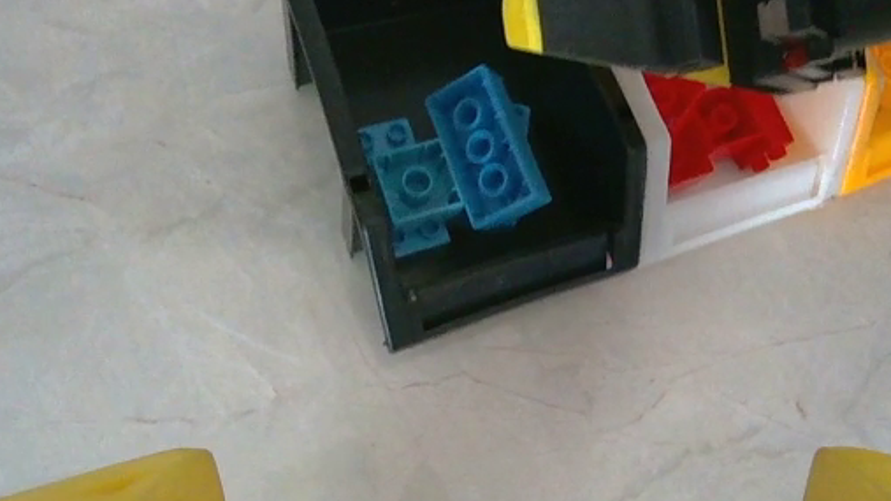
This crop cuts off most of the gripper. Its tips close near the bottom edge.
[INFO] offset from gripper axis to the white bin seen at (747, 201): right by 11cm and down by 6cm
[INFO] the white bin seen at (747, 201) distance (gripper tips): 27cm
